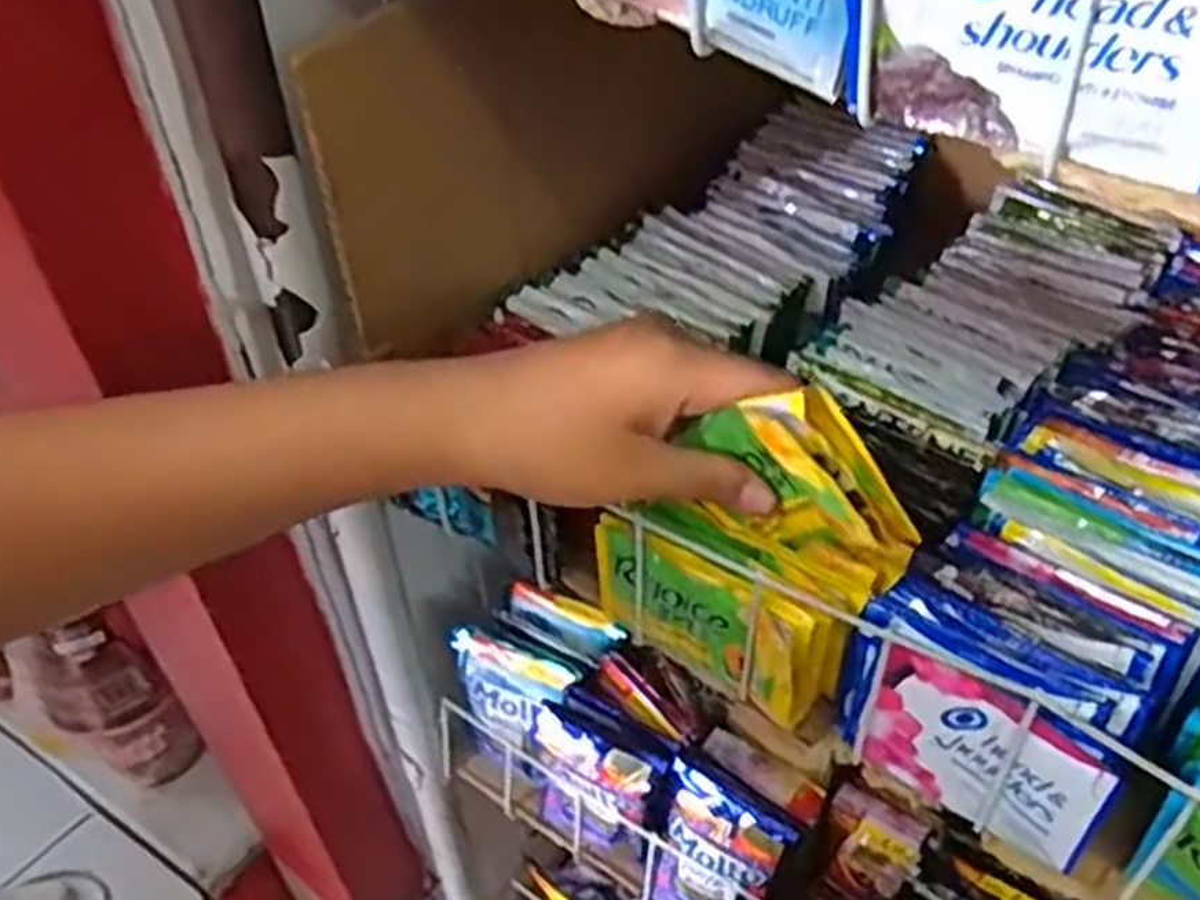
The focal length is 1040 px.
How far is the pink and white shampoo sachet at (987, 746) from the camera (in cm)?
36.1
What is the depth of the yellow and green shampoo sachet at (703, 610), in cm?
40.3
